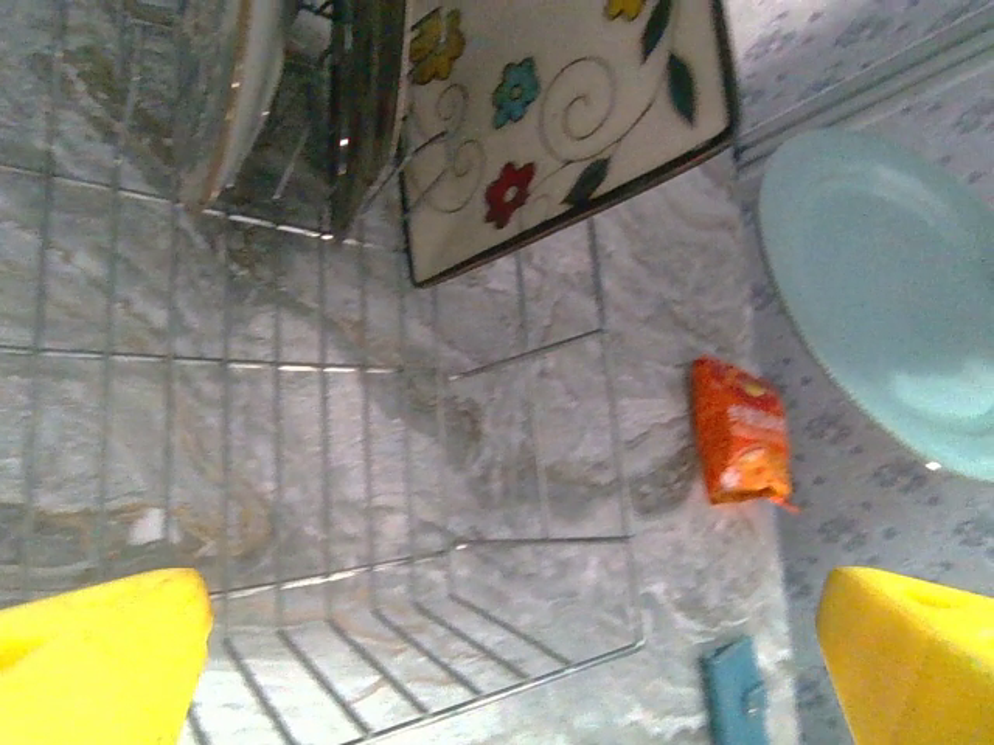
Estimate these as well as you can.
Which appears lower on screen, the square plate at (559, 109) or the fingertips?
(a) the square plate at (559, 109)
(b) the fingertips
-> b
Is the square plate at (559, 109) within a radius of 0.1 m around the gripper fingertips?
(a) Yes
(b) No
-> b
